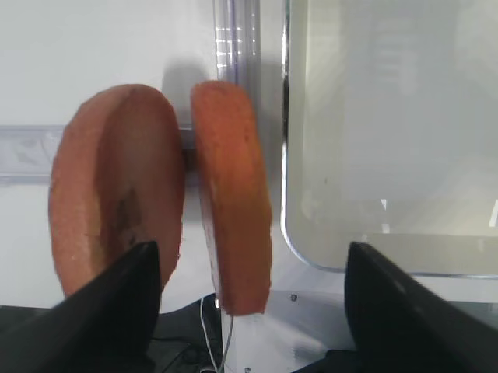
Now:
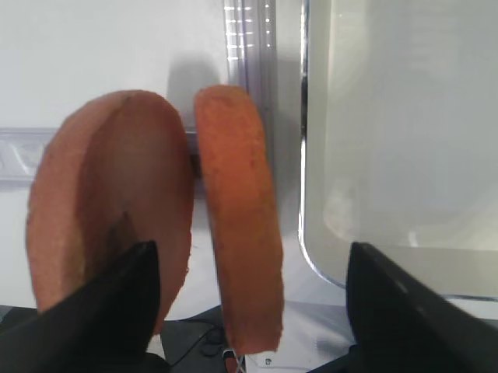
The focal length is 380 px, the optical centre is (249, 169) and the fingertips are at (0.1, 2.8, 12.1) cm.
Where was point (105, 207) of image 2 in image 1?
[117, 181]
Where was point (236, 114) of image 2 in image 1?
[232, 101]
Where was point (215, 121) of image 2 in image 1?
[213, 106]
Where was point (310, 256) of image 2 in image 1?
[290, 240]
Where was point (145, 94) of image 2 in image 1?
[147, 88]
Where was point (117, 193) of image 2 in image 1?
[126, 170]
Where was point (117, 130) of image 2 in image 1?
[127, 116]
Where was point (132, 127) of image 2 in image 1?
[138, 114]
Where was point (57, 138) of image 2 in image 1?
[76, 120]
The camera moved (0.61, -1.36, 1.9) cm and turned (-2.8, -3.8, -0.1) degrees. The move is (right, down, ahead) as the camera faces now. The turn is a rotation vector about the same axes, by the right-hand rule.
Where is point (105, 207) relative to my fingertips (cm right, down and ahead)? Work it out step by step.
Same point in image 1: (117, 181)
Lens distortion: small
Without the rotation = (117, 181) rotated by (2.8, 3.8, 0.1) degrees = (145, 162)
Shift in y = 162 - 207 = -45 px
Pixels from centre = 162 - 169 = -7 px
Depth = (focal length * move down - pixels from centre * move ahead) / shift = (380 * (-1.36) - (-7) * 1.9) / (-45) = (-516.8 - (-13.3)) / (-45) = -503.5 / (-45) = 11.2 cm
Right of the camera = (x - centre x) * depth / focal length = (105 - 249) * 11.2 / 380 = -4.2 cm
Down from the camera = (y - centre y) * depth / focal length = (207 - 169) * 11.2 / 380 = 1.1 cm
From the fingertips = (right, down, depth) - fingertips = (-4.2, 1.1, 11.2) - (0.1, 2.8, 12.1) = (-4.3, -1.7, -0.9) cm
Between the fingers? no
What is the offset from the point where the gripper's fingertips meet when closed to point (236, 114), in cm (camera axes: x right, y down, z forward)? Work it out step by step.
Same point in image 1: (232, 101)
Lens distortion: small
Without the rotation = (232, 101) rotated by (2.8, 3.8, 0.1) degrees = (257, 82)
Shift in y = 82 - 114 = -32 px
Pixels from centre = 82 - 169 = -87 px
Depth = (focal length * move down - pixels from centre * move ahead) / shift = (380 * (-1.36) - (-87) * 1.9) / (-32) = (-516.8 - (-165.3)) / (-32) = -351.5 / (-32) = 11.0 cm
Right of the camera = (x - centre x) * depth / focal length = (236 - 249) * 11.0 / 380 = -0.4 cm
Down from the camera = (y - centre y) * depth / focal length = (114 - 169) * 11.0 / 380 = -1.6 cm
From the fingertips = (right, down, depth) - fingertips = (-0.4, -1.6, 11.0) - (0.1, 2.8, 12.1) = (-0.5, -4.4, -1.1) cm
Between the fingers? no
